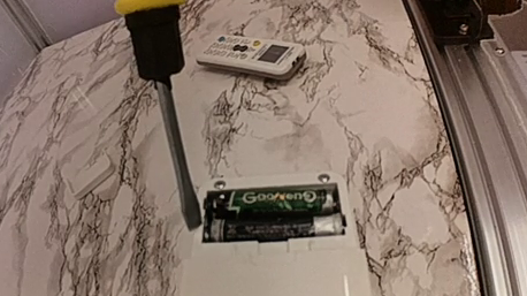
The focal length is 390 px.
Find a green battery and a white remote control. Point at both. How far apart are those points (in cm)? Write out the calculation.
Green battery: at (282, 200), depth ≈ 12.8 cm
White remote control: at (246, 54), depth ≈ 39.6 cm
Gap across the image ≈ 16.4 cm
Depth gap = 39.6 - 12.8 = 26.8 cm
Total distance = √(gap across the image² + depth gap²) = √(16.4² + 26.8²) = 31.4 cm
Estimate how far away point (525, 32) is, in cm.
34.5
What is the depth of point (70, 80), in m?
0.545
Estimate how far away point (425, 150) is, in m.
0.297
